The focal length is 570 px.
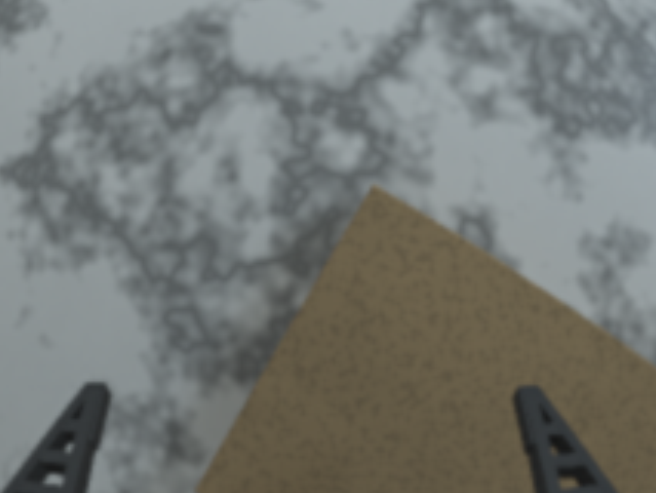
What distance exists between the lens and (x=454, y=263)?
0.185 m

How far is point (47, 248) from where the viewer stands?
0.214m

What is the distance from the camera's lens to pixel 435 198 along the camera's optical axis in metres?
0.211

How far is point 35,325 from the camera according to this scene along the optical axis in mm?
213

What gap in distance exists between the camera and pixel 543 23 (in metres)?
0.212

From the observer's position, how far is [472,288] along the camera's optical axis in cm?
18.5

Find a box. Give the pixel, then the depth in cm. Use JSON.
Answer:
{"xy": [429, 423], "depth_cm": 18.4}

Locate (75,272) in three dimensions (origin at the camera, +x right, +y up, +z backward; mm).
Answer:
(-101, -9, -213)

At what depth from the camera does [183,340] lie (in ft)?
0.693

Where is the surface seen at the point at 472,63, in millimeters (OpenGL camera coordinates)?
(57, 73, -212)

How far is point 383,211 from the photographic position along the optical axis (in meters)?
0.186
